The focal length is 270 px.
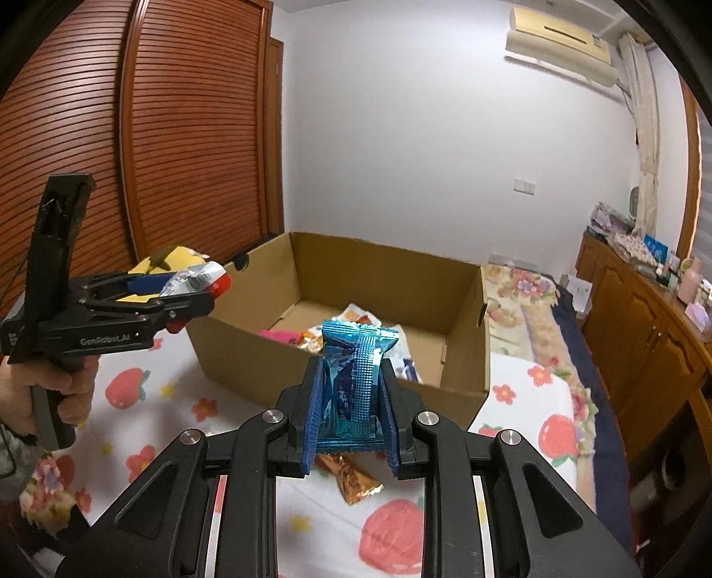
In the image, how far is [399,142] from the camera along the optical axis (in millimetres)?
1761

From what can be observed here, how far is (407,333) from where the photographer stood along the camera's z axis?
0.406m

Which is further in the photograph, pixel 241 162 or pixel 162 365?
pixel 241 162

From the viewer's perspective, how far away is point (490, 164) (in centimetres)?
159.6

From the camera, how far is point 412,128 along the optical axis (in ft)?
5.483

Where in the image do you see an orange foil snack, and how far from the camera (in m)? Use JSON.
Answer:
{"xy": [352, 480], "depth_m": 0.204}

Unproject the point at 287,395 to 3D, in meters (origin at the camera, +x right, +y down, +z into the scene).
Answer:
(-0.022, 0.037, 0.093)

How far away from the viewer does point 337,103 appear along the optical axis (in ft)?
5.733

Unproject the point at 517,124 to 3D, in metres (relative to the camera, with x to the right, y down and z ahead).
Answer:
(1.175, -1.188, 1.362)

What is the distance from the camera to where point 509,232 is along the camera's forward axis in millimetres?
1768

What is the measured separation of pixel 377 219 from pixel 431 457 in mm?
2173

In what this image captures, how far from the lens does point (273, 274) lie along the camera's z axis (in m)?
0.404

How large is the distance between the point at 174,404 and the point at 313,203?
2.196 meters

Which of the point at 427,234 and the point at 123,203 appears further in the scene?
the point at 427,234

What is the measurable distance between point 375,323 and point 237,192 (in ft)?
3.283

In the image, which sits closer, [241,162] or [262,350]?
[262,350]

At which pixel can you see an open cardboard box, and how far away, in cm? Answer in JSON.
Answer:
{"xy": [338, 267], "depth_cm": 42.9}

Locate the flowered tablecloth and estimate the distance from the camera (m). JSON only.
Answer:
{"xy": [525, 400], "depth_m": 0.285}

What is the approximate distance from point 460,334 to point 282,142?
91.28 inches

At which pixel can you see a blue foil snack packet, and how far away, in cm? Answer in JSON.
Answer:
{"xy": [354, 378], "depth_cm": 11.0}

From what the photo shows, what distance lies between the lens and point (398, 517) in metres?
0.178
